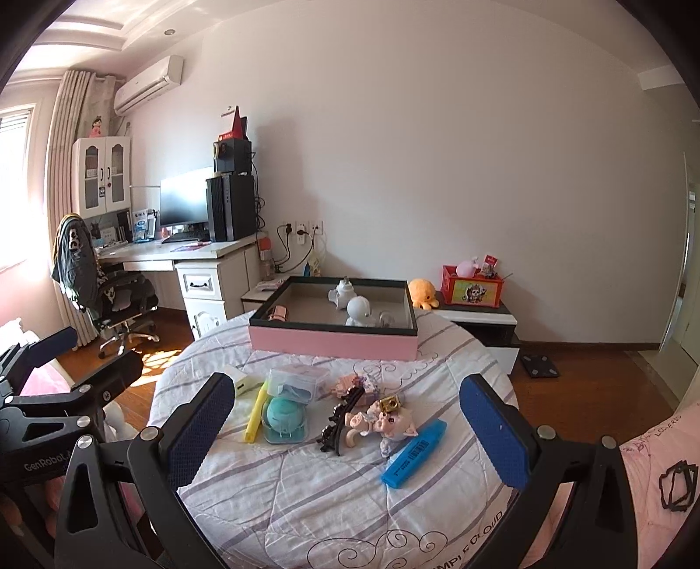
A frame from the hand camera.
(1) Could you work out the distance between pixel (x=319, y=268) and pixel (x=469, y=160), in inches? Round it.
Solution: The distance is about 44 inches.
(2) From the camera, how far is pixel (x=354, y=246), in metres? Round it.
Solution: Pixel (x=354, y=246) sits about 1.59 metres away.
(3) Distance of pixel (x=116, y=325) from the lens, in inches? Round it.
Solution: 54 inches, roughly.
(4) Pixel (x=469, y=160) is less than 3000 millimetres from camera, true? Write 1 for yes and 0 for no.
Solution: 1
